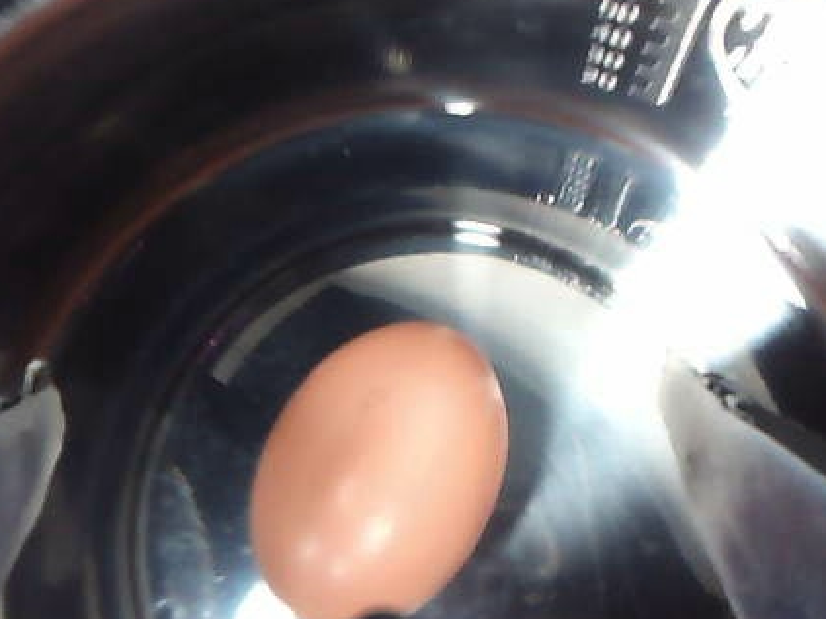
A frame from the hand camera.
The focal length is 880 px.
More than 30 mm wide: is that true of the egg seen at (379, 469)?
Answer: yes
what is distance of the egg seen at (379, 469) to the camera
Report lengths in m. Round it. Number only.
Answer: 0.15
